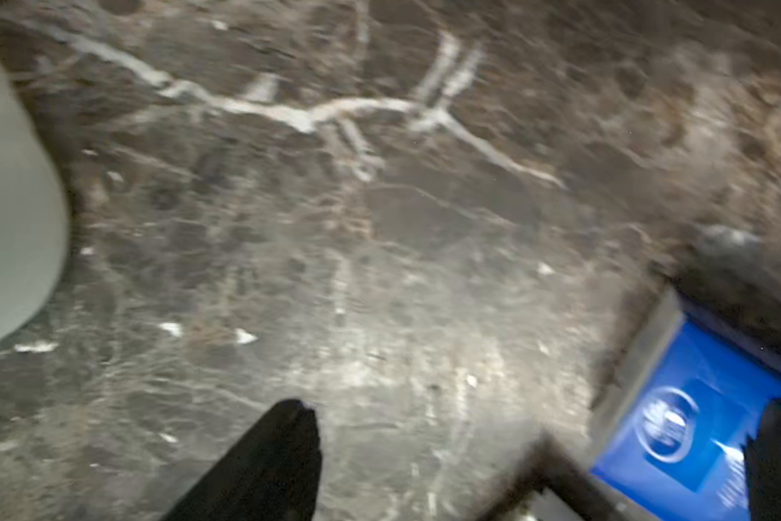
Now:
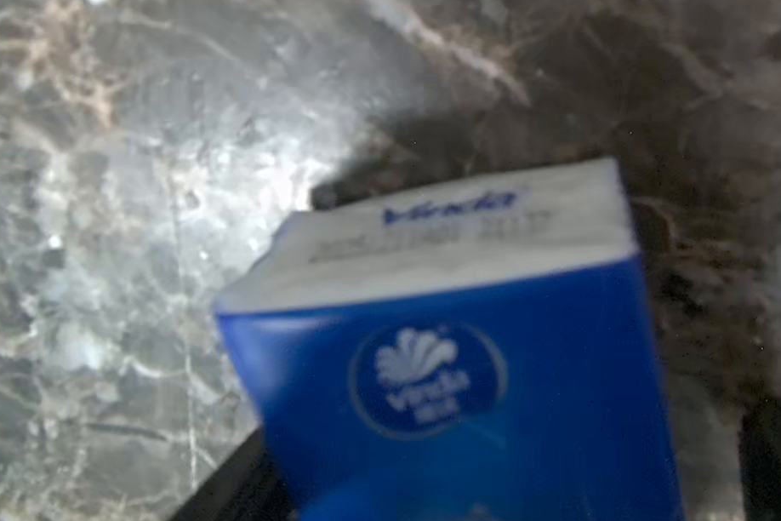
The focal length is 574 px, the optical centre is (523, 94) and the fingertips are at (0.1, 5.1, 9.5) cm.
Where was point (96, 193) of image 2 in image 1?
[362, 278]
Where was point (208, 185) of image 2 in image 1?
[419, 261]
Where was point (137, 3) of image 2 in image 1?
[385, 178]
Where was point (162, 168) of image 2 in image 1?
[396, 258]
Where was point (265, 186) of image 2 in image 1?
[447, 256]
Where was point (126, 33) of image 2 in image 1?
[379, 193]
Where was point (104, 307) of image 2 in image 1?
[364, 345]
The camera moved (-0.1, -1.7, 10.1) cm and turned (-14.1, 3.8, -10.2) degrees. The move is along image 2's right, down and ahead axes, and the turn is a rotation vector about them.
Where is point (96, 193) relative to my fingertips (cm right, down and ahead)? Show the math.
In image 1: (362, 278)
Lens distortion: small
Corrected for the turn = (362, 278) rotated by (14.1, -3.8, 10.2) degrees = (310, 100)
Disparity in x = 310 − 96 = 214 px
Pixels from centre = 310 − 523 = -213 px
Depth = (focal length × move right − pixels from centre × move ahead) ÷ disparity = (574 × (-0.1) − (-213) × 10.1) ÷ 214 = (-57.4 − (-2151.3)) ÷ 214 = 2093.9 ÷ 214 = 9.8 cm
Right of the camera = (x − centre x) × depth ÷ focal length = (96 − 523) × 9.8 ÷ 574 = -7.3 cm
Down from the camera = (y − centre y) × depth ÷ focal length = (193 − 94) × 9.8 ÷ 574 = 1.7 cm
From the fingertips = (right, down, depth) − fingertips = (-7.3, 1.7, 9.8) − (0.1, 5.1, 9.5) = (-7.4, -3.4, 0.3) cm
Would closing now pinch that exact spot? no
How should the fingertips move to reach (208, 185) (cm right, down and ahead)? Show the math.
In image 1: (419, 261)
Lens distortion: small
Corrected for the turn = (419, 261) rotated by (14.1, -3.8, 10.2) degrees = (368, 94)
Disparity in x = 368 − 208 = 160 px
Pixels from centre = 368 − 523 = -155 px
Depth = (focal length × move right − pixels from centre × move ahead) ÷ disparity = (574 × (-0.1) − (-155) × 10.1) ÷ 160 = (-57.4 − (-1565.5)) ÷ 160 = 1508.1 ÷ 160 = 9.4 cm
Right of the camera = (x − centre x) × depth ÷ focal length = (208 − 523) × 9.4 ÷ 574 = -5.2 cm
Down from the camera = (y − centre y) × depth ÷ focal length = (185 − 94) × 9.4 ÷ 574 = 1.5 cm
From the fingertips = (right, down, depth) − fingertips = (-5.2, 1.5, 9.4) − (0.1, 5.1, 9.5) = (-5.3, -3.6, -0.1) cm
Would closing now pinch that exact spot? no
